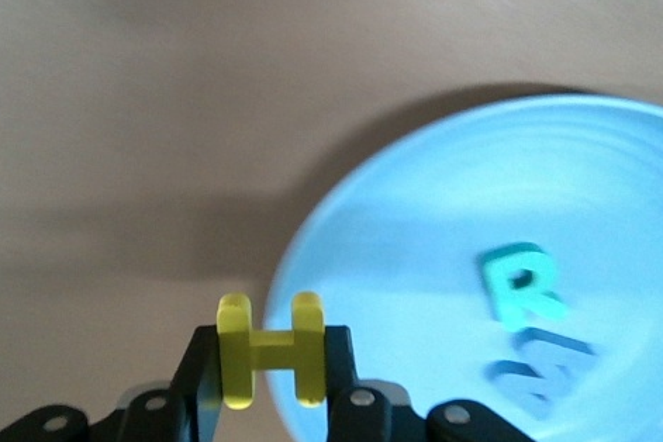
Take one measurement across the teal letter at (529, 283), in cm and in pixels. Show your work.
Physical span ≈ 2.5 cm
Opposite edges: (490, 294), (556, 276)
Span in pixels = √((556 - 490)² + (294 - 276)²) = 68 px
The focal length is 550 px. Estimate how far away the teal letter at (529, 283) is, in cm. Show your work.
Distance from the camera = focal length · physical span / span in pixels = 550 · 2.5 / 68 = 20.2 cm
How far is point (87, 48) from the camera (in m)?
0.193
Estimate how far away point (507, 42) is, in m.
0.186
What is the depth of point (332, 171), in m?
0.204
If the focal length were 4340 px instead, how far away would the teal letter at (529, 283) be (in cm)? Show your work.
Distance from the camera = focal length · physical span / span in pixels = 4340 · 2.5 / 68 = 159.6 cm
